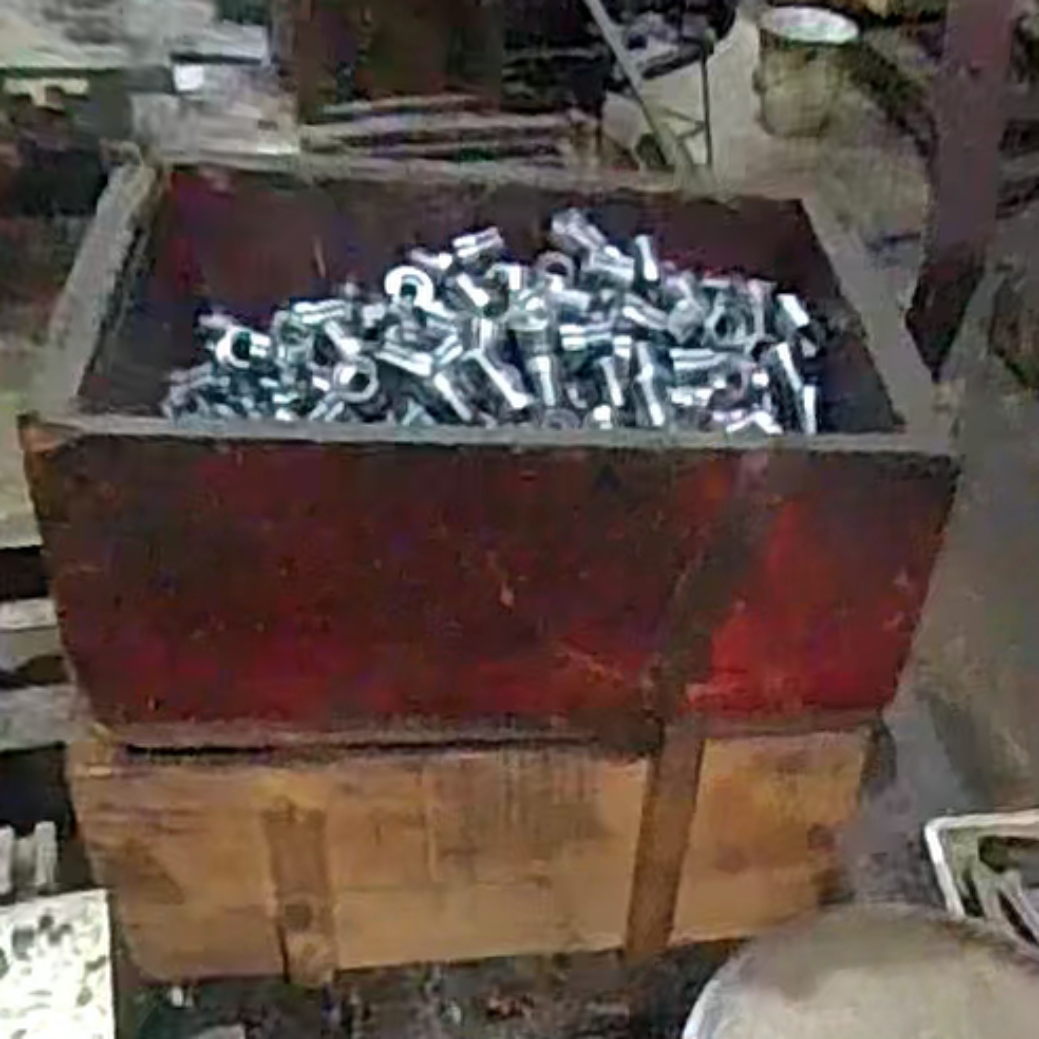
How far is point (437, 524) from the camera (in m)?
0.582
